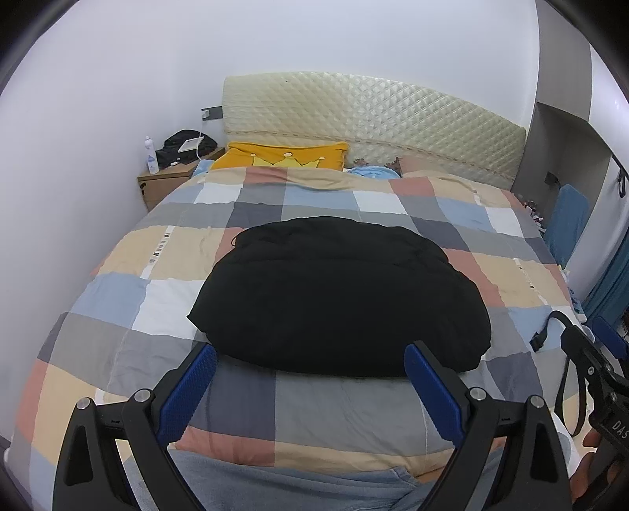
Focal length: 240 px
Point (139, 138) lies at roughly 968 mm from the camera.
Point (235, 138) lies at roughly 1160 mm from the camera.
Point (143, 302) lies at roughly 476 mm from the camera.
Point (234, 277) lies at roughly 375 mm from the camera.
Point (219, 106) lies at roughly 1134 mm from the camera.
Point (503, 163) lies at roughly 940 mm from the camera.
